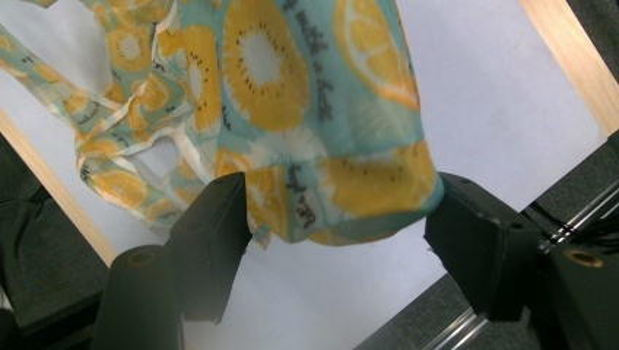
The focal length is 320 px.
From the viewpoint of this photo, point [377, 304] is 33.3 centimeters away.
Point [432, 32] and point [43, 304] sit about 56.4 centimeters from each other.
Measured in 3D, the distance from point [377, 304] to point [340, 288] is 4.3 centimeters.
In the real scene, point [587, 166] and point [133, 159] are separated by 141.4 centimeters, point to point.
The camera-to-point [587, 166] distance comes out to 111.7 centimeters.
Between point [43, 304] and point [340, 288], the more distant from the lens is point [43, 304].
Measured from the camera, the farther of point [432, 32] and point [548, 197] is point [548, 197].
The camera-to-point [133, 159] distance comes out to 30.7 centimeters.
